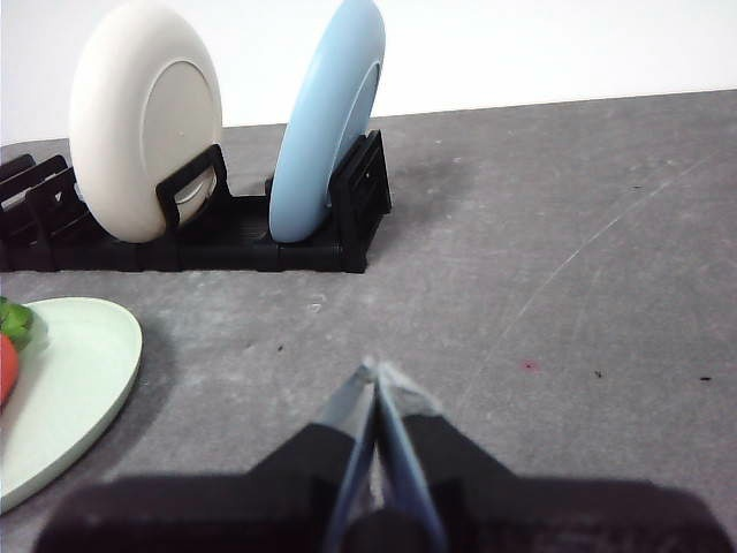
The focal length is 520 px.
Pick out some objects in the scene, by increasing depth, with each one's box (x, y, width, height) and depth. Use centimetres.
red tomato: [0, 334, 18, 70]; 33.8 cm
white plate: [269, 0, 117, 242]; 34.0 cm
white plate: [0, 298, 142, 215]; 35.6 cm
green vegetable: [0, 296, 33, 55]; 37.0 cm
white plate: [69, 0, 153, 242]; 38.7 cm
black dish rack: [0, 130, 392, 143]; 49.0 cm

